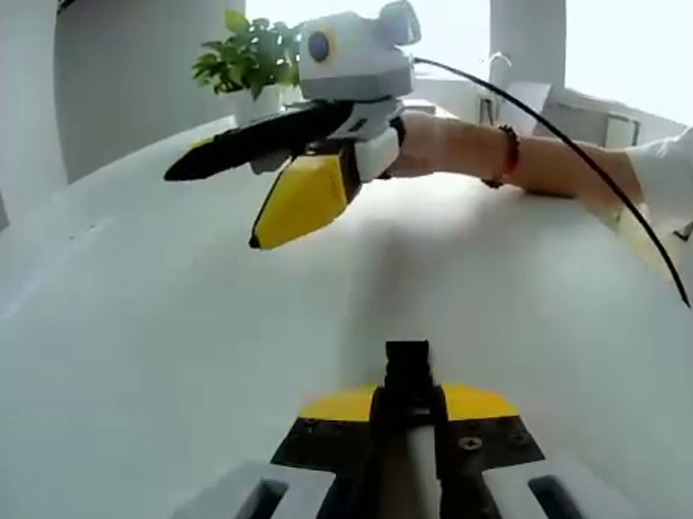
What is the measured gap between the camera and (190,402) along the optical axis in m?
0.126

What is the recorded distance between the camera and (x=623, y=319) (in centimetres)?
13.3

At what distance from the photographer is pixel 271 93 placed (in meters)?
0.721

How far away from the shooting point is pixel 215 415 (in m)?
0.121

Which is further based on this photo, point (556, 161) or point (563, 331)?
point (556, 161)

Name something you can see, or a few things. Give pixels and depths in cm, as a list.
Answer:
- bare white tabletop [172, 357]: 15.0 cm

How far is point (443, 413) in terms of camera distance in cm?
8.5

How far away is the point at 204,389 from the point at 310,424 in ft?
0.252

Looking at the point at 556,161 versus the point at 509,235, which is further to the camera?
the point at 556,161

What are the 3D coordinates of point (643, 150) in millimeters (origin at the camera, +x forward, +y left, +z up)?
(217, -313, 113)

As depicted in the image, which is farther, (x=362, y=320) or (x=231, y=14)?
(x=231, y=14)

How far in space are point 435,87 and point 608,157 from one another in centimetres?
171.7

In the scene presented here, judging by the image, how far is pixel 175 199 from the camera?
0.377 meters

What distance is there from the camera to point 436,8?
1.552m

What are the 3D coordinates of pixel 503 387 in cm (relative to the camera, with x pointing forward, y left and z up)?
(11.9, -6.5, -5.7)

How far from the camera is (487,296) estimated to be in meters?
0.172

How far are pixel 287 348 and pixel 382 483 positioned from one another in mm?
81

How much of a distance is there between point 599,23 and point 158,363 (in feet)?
9.054
